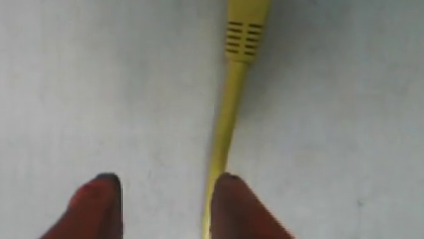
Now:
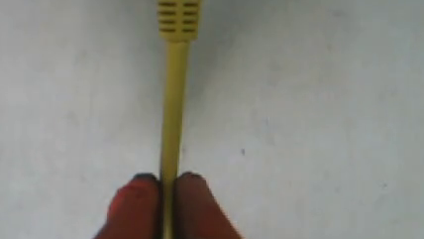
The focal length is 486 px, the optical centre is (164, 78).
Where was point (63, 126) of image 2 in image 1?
hidden
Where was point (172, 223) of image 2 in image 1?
on the gripper
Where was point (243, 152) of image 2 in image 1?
out of view
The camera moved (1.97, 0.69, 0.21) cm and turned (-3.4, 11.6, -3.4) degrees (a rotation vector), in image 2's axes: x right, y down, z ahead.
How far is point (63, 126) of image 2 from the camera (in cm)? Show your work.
In image 1: hidden, so can't triangulate
Estimated depth ≈ 15.1 cm
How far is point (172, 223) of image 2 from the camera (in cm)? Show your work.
In image 1: it moves with the camera, so can't triangulate
Estimated depth ≈ 10.4 cm
